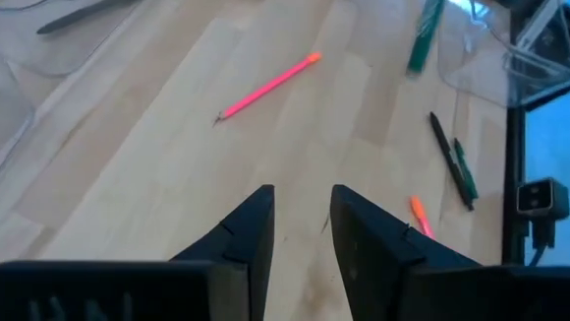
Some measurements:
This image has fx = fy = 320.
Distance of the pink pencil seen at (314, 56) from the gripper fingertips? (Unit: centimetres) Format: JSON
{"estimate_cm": 37.8}

